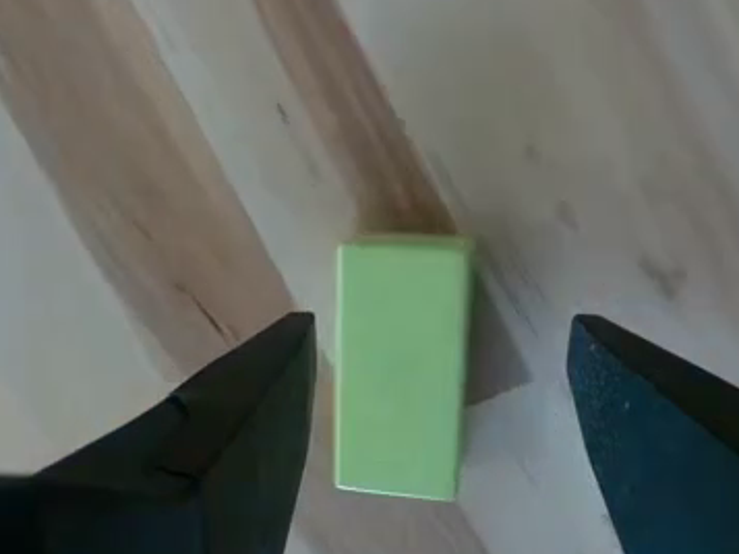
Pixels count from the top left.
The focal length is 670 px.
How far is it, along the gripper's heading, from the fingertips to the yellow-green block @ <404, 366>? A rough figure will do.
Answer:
Estimated 4 centimetres.
